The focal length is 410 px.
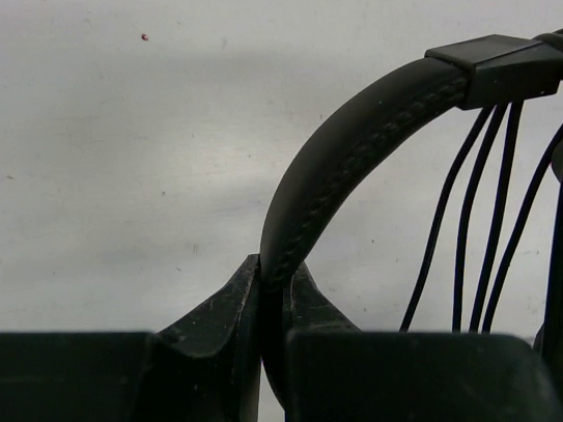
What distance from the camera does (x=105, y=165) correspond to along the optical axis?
278mm

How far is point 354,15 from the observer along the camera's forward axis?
12.79 inches

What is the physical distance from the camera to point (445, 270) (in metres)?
0.349

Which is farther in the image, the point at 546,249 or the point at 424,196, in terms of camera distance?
the point at 546,249

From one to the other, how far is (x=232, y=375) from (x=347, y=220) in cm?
26.7

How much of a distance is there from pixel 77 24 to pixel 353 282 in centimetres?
27.0

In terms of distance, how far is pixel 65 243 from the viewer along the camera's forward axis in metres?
0.273

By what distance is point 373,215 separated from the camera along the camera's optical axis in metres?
0.331

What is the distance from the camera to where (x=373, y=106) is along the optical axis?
9.9 cm

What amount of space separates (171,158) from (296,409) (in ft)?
0.908

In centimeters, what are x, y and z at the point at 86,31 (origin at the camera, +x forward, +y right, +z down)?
(27.5, -13.0, -11.9)

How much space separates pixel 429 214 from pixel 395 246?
0.139 feet

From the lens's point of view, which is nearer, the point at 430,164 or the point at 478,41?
the point at 478,41

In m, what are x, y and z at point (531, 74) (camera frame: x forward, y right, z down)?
(0.096, 0.060, -0.033)

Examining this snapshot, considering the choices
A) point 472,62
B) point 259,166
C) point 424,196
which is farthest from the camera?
point 424,196

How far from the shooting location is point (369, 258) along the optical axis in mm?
331

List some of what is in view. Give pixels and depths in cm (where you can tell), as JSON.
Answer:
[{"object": "thin black cable", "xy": [499, 206]}, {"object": "padded headband", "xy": [352, 155], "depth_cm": 9.7}]

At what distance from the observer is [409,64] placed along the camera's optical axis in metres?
0.105
